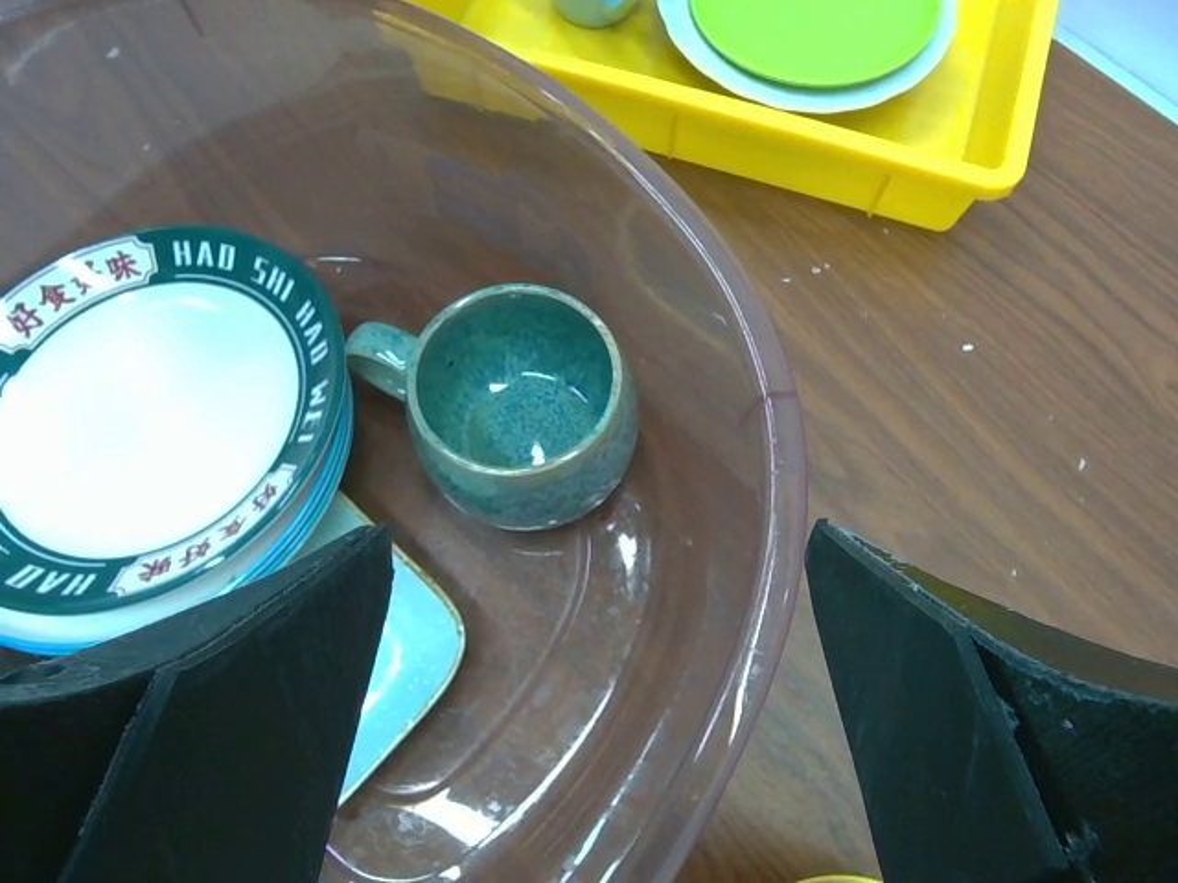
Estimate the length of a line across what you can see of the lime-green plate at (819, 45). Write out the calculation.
Physical size ≈ 12.4 cm
Edges: (713, 44), (924, 44)
Apparent size = 924 - 713 = 211 px
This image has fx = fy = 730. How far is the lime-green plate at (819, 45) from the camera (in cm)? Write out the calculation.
Distance = focal length · physical size / apparent size = 730 · 12.4 / 211 = 42.9 cm
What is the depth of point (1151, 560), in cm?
36.7
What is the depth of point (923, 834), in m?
0.096
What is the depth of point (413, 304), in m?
0.418
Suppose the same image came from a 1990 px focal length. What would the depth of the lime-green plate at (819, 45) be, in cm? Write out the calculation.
Distance = focal length · physical size / apparent size = 1990 · 12.4 / 211 = 116.9 cm
